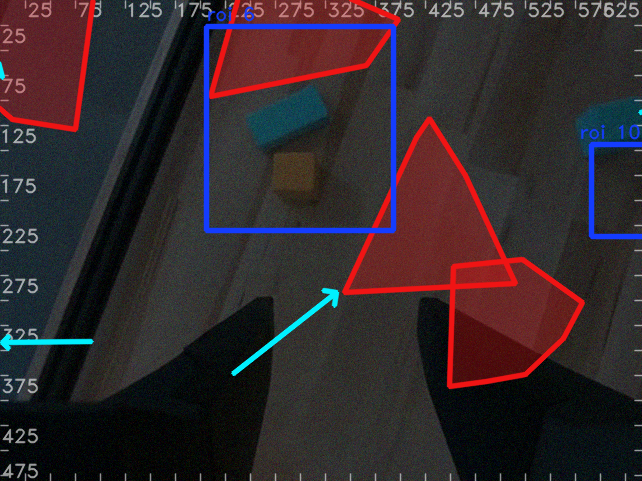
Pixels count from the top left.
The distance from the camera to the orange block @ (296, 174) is 31.6 centimetres.
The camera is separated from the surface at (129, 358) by 34.4 centimetres.
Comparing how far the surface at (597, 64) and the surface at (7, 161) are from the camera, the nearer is the surface at (597, 64).
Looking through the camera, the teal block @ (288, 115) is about 34.0 centimetres away.
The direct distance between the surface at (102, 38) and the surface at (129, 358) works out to 144.8 centimetres.
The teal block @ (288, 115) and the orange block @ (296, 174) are 5.6 centimetres apart.
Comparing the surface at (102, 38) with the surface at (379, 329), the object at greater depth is the surface at (102, 38).
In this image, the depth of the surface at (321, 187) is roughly 34.4 centimetres.
